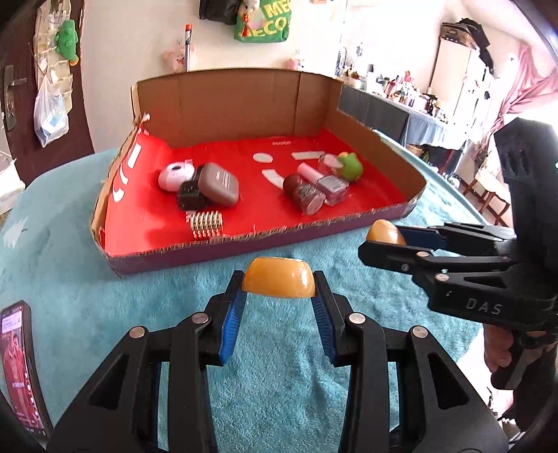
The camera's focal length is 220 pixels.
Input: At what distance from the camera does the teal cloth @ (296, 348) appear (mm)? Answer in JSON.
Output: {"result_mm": 145}
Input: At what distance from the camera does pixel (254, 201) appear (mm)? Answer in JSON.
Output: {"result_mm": 256}
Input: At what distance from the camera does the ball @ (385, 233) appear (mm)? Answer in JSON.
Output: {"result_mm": 147}
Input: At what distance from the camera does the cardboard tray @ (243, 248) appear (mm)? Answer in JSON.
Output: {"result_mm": 186}
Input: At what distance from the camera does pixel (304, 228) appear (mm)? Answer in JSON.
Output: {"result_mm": 181}
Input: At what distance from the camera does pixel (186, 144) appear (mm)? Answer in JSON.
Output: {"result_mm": 347}
